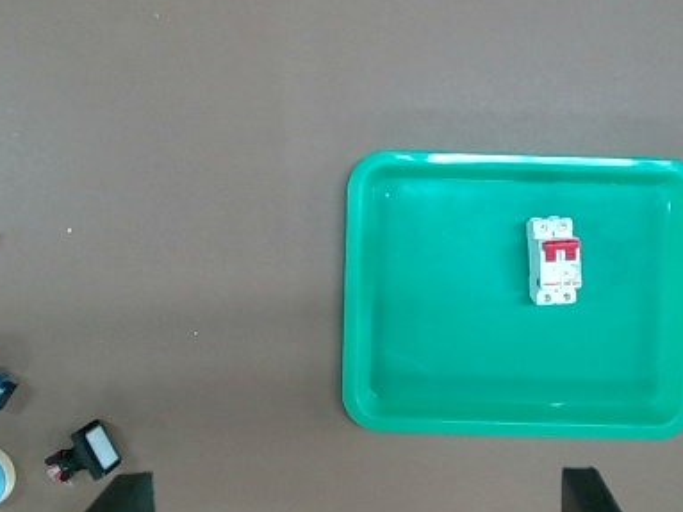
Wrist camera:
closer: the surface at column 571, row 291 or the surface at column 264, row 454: the surface at column 571, row 291
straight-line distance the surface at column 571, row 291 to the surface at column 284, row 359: 11.1 in
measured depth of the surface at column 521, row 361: 26.0 in
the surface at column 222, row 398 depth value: 27.4 in
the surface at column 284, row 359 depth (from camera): 27.0 in
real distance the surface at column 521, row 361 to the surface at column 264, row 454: 10.6 in
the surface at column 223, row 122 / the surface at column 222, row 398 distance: 10.6 in
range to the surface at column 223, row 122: 26.5 in
